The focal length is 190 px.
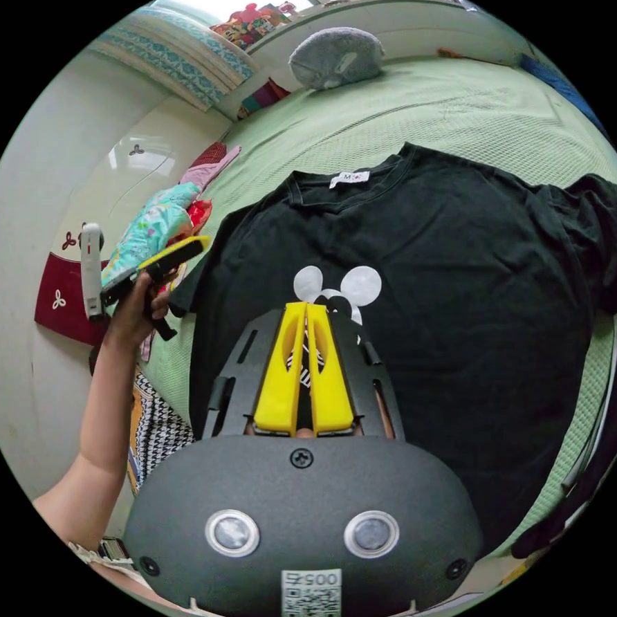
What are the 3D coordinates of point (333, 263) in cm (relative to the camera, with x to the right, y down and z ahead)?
(3.4, -6.1, 26.0)

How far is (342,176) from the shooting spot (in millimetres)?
274

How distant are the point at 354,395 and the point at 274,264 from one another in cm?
28.1

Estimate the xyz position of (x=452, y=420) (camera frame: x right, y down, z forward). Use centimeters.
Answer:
(13.8, 10.6, 13.5)

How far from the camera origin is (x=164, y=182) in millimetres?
835

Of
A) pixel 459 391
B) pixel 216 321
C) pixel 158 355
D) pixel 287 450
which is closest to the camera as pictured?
pixel 287 450

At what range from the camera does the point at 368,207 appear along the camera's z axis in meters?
0.248

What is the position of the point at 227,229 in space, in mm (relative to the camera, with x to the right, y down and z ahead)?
(-200, -193, 430)

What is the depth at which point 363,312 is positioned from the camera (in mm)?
221

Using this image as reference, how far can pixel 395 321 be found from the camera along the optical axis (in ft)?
0.649

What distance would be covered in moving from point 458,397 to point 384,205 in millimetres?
251

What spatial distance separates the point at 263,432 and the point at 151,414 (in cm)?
86.0

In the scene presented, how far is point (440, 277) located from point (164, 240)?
0.772 meters

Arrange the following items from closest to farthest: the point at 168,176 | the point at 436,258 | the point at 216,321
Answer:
the point at 436,258
the point at 216,321
the point at 168,176

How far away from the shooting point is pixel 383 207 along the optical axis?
23.7cm

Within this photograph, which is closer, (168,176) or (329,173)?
(329,173)

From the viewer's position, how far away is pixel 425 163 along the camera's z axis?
207 millimetres

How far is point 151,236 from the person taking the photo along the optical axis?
1.715 ft

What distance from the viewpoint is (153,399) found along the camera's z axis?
56.2cm

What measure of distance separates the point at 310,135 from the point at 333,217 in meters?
0.388

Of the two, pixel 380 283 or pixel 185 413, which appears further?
pixel 185 413

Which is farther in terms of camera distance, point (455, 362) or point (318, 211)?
point (318, 211)

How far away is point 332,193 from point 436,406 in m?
0.329
